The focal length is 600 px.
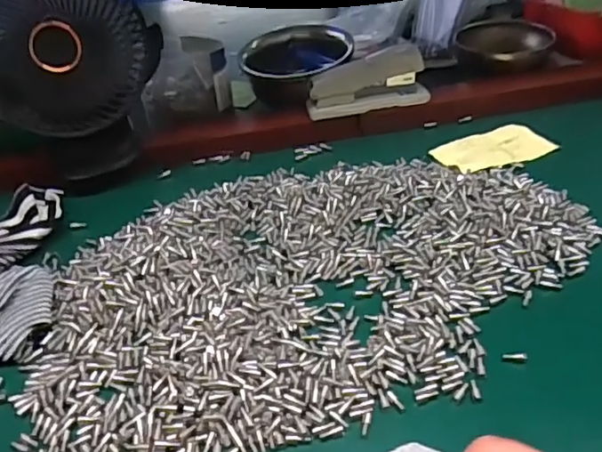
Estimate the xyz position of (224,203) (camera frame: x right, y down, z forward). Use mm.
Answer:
(-67, -20, 529)

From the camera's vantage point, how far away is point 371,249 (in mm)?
466

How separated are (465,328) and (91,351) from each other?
0.811ft

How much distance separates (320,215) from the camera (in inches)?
19.70

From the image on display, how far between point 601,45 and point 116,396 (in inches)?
23.49

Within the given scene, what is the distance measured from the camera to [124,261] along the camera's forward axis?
0.461 m

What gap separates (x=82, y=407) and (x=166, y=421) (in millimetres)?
58

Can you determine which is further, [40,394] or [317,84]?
[317,84]

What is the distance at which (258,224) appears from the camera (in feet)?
1.669

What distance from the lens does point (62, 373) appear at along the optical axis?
391 mm

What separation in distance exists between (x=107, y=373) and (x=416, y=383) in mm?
196

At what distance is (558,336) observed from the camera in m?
0.388

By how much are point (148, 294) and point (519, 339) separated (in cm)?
25.8

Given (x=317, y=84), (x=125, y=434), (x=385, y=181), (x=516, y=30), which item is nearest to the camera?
(x=125, y=434)

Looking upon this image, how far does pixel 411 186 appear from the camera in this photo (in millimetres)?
517

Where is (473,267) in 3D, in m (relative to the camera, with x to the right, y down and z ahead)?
(0.126, 0.030, 0.437)

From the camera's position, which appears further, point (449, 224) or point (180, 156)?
point (180, 156)

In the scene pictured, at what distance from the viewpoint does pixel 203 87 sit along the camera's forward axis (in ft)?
2.102

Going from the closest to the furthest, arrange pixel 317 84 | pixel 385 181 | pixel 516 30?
pixel 385 181, pixel 317 84, pixel 516 30

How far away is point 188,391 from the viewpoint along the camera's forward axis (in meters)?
0.363

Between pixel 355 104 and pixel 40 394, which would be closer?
pixel 40 394

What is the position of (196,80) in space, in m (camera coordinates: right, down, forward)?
(-0.112, -0.155, 0.641)

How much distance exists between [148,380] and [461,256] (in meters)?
0.238
